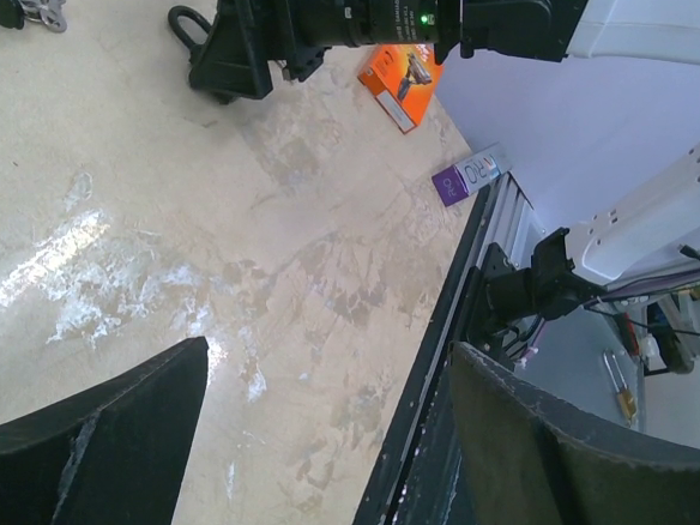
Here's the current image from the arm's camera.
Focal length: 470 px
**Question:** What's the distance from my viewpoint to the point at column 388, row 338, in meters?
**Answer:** 0.483 meters

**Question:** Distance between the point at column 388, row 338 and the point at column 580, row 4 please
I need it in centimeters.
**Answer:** 32.4 centimeters

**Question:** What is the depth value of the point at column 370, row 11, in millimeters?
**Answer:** 321 millimeters

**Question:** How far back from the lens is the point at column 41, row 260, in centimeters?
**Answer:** 28.3 centimeters

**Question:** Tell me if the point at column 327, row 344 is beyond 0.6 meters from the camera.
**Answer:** No

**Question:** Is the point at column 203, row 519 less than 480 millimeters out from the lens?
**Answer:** Yes

